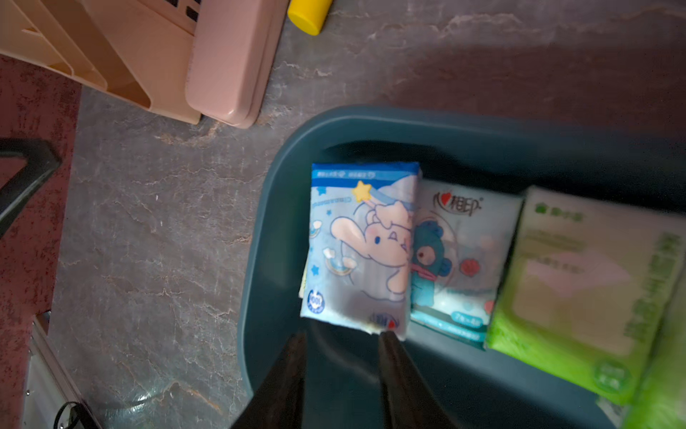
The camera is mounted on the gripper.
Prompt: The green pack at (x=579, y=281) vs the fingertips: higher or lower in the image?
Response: higher

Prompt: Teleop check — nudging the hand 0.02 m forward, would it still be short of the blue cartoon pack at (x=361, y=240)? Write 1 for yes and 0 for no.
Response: 1

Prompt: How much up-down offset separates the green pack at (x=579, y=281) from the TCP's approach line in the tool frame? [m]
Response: 0.019 m up

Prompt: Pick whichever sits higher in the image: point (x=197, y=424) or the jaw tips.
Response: the jaw tips

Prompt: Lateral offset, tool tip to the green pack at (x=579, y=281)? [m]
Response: 0.098 m right

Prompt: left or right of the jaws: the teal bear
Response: right

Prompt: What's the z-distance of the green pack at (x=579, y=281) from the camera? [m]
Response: 0.099 m

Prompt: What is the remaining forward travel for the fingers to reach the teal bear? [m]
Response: 0.037 m

